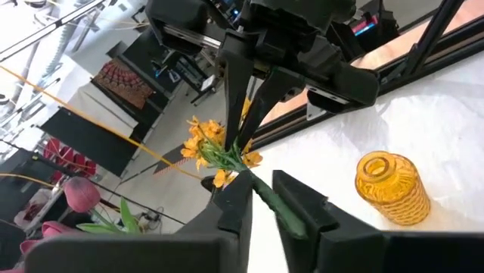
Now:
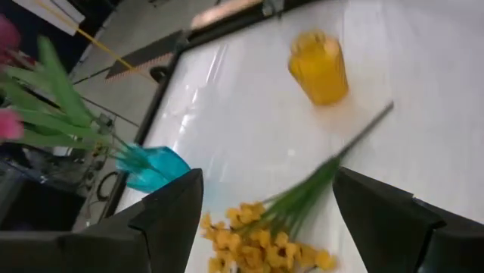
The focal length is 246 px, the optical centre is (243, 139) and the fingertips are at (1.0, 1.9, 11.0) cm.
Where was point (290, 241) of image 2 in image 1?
out of view
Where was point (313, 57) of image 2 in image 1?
[387, 182]
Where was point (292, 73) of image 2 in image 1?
[363, 197]
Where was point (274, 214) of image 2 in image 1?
out of view
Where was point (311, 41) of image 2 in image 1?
[381, 167]
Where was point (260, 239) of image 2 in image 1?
out of view
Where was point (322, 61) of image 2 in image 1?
[398, 186]
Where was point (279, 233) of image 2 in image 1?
out of view
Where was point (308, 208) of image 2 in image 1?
out of view
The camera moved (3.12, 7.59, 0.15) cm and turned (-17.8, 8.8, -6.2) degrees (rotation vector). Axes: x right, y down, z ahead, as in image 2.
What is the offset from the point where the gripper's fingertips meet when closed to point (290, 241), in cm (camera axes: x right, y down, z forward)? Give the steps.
Match in image 1: out of view, so can't triangulate
Depth ≈ 28.3 cm
Right of the camera = (x − centre x) × depth ÷ focal length = (290 − 243) × 28.3 ÷ 246 = 5.4 cm
Down from the camera = (y − centre y) × depth ÷ focal length = (241 − 139) × 28.3 ÷ 246 = 11.7 cm
From the fingertips = (right, down, depth) − fingertips = (5.4, 11.7, 28.3) − (1.0, 1.9, 11.0) = (4.4, 9.8, 17.3) cm
Would closing now pinch that exact spot? no
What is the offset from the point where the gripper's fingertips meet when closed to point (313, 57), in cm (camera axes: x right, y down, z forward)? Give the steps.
Match in image 1: (387, 182)
Lens distortion: small
Without the rotation = (387, 182) rotated by (17.8, -8.8, 6.2) degrees = (338, 117)
Parallax in y = 117 − 57 = 60 px
Pixels from centre = 117 − 139 = -22 px
Depth = (focal length × move down − pixels from centre × move ahead) ÷ parallax = (246 × 7.59 − (-22) × 0.15) ÷ 60 = (1867.14 − (-3.3)) ÷ 60 = 1870.44 ÷ 60 = 31.2 cm
Right of the camera = (x − centre x) × depth ÷ focal length = (313 − 243) × 31.2 ÷ 246 = 8.9 cm
Down from the camera = (y − centre y) × depth ÷ focal length = (57 − 139) × 31.2 ÷ 246 = -10.4 cm
From the fingertips = (right, down, depth) − fingertips = (8.9, -10.4, 31.2) − (1.0, 1.9, 11.0) = (7.9, -12.3, 20.2) cm
Would closing now pinch that exact spot? no
